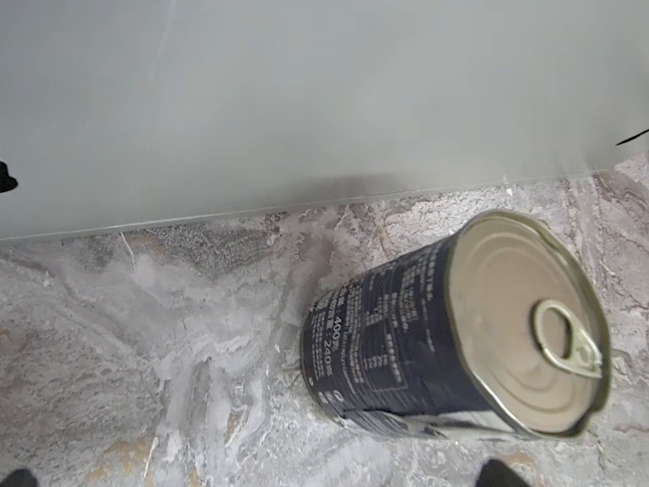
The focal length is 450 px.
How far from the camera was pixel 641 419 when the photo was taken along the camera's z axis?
0.360 m

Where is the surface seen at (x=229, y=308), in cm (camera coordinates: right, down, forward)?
(-4.9, 3.0, 22.4)

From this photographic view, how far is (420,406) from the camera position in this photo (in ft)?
0.574

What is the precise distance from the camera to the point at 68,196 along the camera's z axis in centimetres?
15.5

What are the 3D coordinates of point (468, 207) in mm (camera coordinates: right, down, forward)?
(98, -24, 339)

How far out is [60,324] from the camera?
0.597ft

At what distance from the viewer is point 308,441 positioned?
0.740 feet

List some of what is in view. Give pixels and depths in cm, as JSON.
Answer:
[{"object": "navy can", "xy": [454, 326], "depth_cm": 15.2}]

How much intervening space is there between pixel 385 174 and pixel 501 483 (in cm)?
17.3

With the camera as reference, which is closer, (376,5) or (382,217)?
(376,5)

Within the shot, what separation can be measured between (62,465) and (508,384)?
16.8 centimetres

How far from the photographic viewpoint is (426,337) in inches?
6.39

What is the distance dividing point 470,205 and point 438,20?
22.2cm

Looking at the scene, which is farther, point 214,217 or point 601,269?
point 601,269

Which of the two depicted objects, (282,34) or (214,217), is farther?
(214,217)

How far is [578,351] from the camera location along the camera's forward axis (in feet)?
0.577

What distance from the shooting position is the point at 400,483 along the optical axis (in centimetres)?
24.5

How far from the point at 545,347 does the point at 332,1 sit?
0.127 metres
